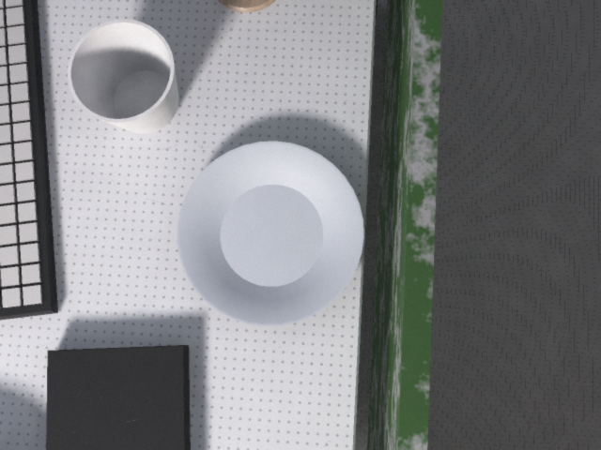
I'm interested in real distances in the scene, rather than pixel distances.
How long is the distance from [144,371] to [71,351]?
0.219 feet

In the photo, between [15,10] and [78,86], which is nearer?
[78,86]

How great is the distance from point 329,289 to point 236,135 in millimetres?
169

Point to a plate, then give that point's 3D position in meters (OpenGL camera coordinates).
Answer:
[269, 233], at (-0.028, -0.008, -0.729)

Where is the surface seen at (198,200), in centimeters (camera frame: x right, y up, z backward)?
(-9.1, 2.2, -72.5)

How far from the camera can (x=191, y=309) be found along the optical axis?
72.7cm

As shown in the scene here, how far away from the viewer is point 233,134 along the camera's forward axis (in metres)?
0.75

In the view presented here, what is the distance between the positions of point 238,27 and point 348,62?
4.36 inches

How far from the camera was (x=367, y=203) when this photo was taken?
1.43m

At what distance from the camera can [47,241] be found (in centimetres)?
73.1

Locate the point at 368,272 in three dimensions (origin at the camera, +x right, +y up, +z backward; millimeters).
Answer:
(119, -83, -1412)

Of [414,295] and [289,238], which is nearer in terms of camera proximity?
[414,295]

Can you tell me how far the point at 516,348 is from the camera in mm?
1376

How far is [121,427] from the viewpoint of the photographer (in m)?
0.69

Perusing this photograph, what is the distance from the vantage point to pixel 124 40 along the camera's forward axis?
0.71 m

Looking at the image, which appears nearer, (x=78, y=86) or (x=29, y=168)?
(x=78, y=86)

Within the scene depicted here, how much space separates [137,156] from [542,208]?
2.869 ft

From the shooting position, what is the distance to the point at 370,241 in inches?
55.93
